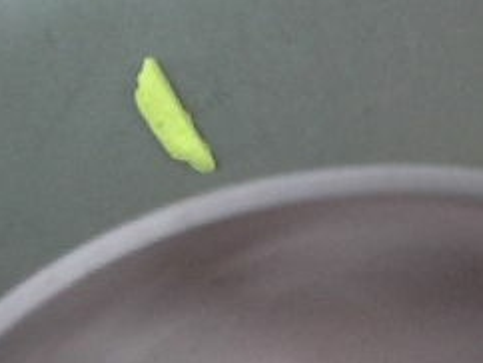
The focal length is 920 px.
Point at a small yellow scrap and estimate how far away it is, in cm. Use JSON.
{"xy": [164, 112], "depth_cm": 16.7}
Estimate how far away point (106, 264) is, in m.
0.142
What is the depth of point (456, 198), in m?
0.139
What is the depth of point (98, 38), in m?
0.167
